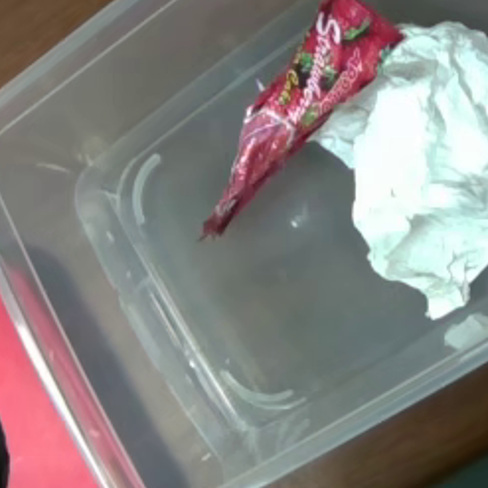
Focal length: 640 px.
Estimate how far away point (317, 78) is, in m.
0.302
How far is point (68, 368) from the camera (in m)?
0.249
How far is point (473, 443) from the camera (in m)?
0.304
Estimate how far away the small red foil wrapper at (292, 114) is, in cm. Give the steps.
Actual size ≈ 13.6 cm
Endpoints: (205, 236), (369, 9)
Size in the image = sqrt((369 - 205)^2 + (236 - 9)^2) = 280 px
Depth = focal length * actual size / size in the image = 640 * 13.6 / 280 = 31.1 cm
